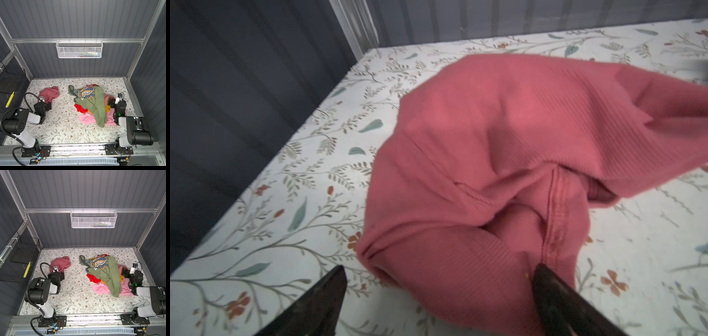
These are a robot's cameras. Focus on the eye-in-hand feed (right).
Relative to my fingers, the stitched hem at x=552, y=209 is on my right.
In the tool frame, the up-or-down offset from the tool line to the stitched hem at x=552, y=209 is 2.4 cm up.
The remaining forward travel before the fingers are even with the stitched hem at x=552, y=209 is 1.8 cm.
